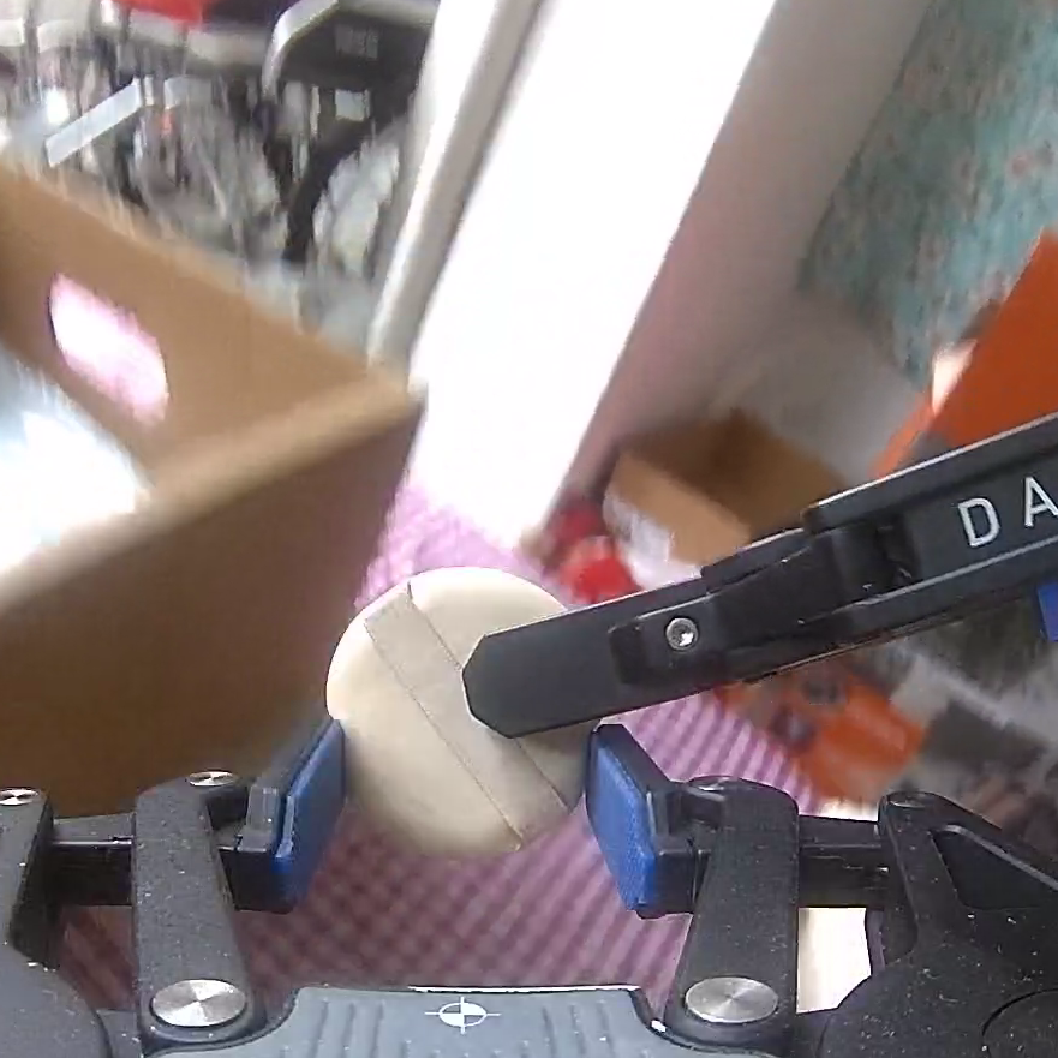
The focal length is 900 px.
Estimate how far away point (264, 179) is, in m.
1.18
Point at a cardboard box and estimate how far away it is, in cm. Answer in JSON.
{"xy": [160, 647], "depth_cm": 20.3}
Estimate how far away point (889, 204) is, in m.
1.21
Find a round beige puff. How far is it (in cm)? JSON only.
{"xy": [453, 788], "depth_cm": 13.7}
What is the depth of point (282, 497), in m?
0.22
